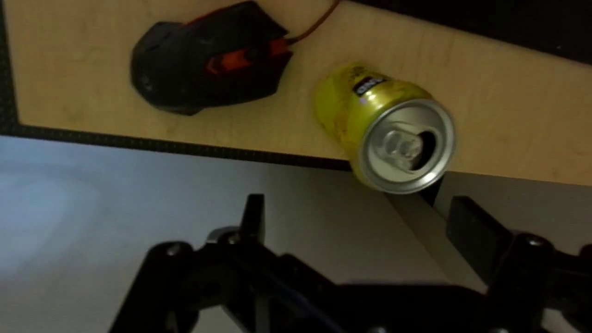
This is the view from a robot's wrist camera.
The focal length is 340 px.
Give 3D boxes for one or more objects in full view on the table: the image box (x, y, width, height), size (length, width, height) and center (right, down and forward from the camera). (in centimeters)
1. yellow soda can: [314, 63, 142, 131], [5.2, 5.0, 12.4], [4.5, -3.5, 22.1] cm

